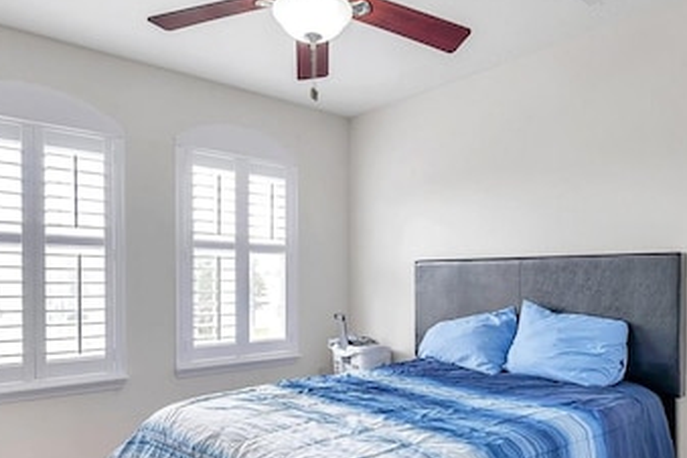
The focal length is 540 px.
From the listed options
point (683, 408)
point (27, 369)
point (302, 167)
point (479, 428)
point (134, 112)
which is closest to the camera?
point (479, 428)

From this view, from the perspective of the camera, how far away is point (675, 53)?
2903 mm

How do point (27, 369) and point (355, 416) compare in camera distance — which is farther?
point (27, 369)

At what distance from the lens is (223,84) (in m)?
4.15

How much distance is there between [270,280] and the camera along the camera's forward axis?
14.3ft

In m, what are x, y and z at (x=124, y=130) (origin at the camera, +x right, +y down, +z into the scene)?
(-1.42, -0.62, 3.66)

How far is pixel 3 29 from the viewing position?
331 cm

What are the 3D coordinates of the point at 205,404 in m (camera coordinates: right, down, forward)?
(-0.59, 0.77, 2.28)

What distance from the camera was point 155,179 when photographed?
3753mm

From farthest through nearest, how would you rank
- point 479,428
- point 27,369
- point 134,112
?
point 134,112 → point 27,369 → point 479,428

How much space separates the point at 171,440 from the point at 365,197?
310cm

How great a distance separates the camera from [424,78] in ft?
13.2

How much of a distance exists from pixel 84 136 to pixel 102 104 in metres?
0.25

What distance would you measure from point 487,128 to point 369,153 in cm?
123

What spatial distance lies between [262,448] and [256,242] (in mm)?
2669

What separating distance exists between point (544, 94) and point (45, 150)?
121 inches

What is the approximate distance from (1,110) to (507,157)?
3.09 metres

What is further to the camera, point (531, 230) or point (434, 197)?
point (434, 197)

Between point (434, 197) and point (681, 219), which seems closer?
point (681, 219)

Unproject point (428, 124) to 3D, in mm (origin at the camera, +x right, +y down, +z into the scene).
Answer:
(666, -782, 4270)

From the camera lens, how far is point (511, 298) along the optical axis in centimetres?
344

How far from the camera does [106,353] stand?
3464 mm

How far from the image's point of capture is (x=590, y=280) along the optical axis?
3.04m
